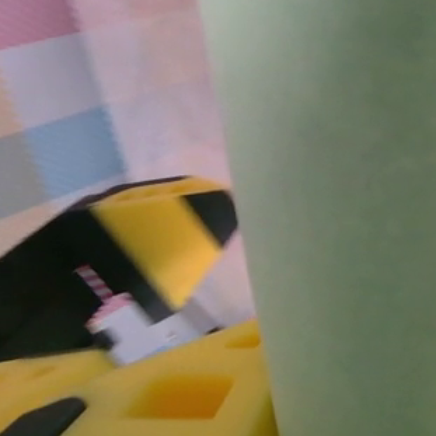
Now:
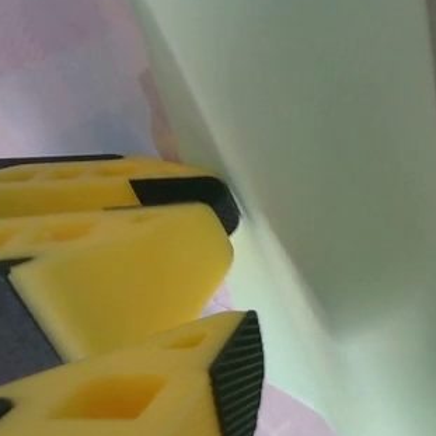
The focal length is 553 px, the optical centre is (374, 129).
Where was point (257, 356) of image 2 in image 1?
on the gripper
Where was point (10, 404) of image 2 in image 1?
on the gripper
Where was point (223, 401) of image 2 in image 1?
on the gripper
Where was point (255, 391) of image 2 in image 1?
on the gripper
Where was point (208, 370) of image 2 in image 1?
on the gripper
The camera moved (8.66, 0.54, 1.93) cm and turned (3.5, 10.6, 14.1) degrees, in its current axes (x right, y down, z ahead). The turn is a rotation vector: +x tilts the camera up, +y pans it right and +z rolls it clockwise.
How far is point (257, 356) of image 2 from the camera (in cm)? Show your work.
Same point in image 1: it moves with the camera, so can't triangulate
Depth by eye ≈ 9.2 cm
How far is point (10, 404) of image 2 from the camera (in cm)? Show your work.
Same point in image 1: it moves with the camera, so can't triangulate
Depth by eye ≈ 6.2 cm
